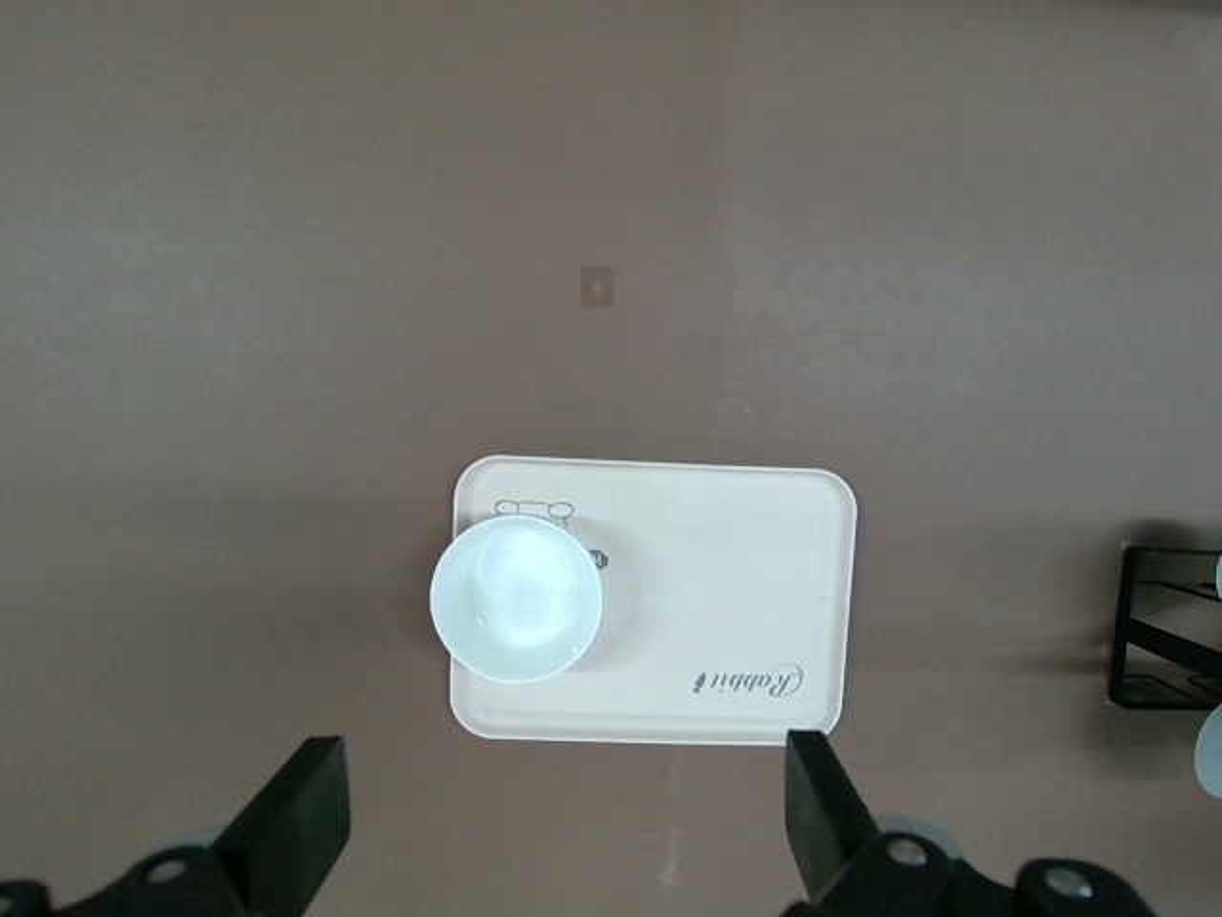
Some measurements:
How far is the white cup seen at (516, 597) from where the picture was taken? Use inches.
Roughly 21.8 in.
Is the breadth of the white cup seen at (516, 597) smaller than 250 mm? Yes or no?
Yes.
